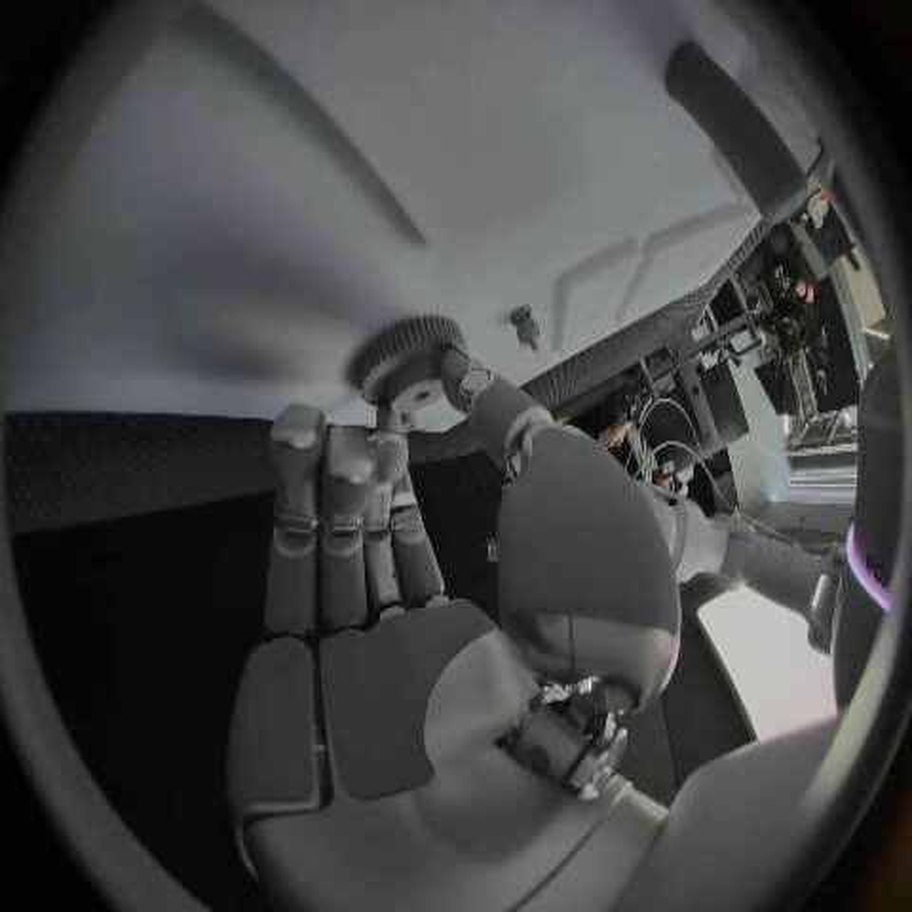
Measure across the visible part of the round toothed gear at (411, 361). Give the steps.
True size ≈ 5.5 cm
Edge pixels: (368, 400), (455, 323)
Size in pixels = √((455 - 368)² + (400 - 323)²) = 116 px
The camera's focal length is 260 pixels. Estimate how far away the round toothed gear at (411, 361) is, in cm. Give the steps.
Distance = focal length · true size / size in pixels = 260 · 5.5 / 116 = 12.3 cm
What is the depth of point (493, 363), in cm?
19.6
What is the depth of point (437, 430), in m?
0.316
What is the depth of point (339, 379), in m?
0.123
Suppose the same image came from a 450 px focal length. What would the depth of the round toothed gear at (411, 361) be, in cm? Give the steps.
Distance = focal length · true size / size in pixels = 450 · 5.5 / 116 = 21.3 cm
